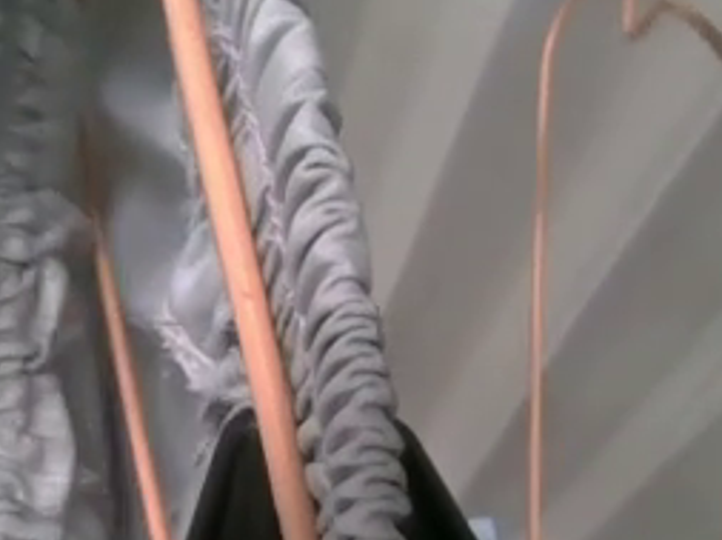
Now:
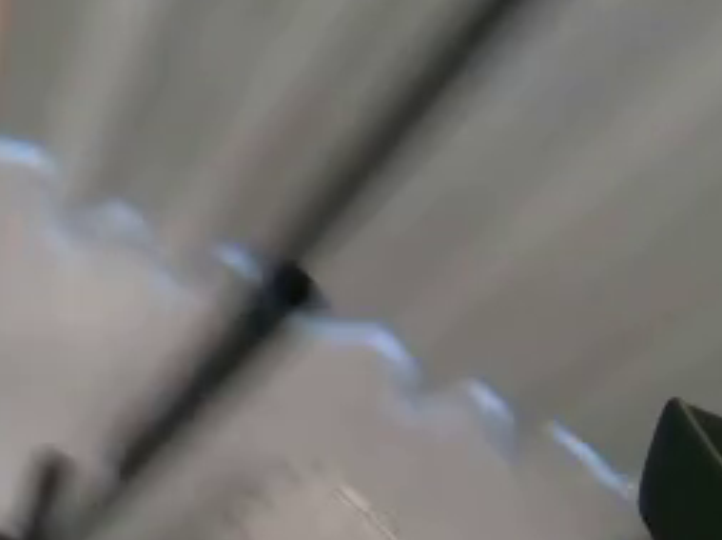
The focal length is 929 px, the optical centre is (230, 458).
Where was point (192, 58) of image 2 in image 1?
[565, 404]
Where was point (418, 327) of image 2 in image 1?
out of view
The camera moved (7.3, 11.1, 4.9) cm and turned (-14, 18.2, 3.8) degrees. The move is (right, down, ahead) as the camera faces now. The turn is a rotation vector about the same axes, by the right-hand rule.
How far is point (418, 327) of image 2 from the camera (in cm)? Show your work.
Match in image 1: out of view, so can't triangulate
Depth by eye ~ 141.8 cm
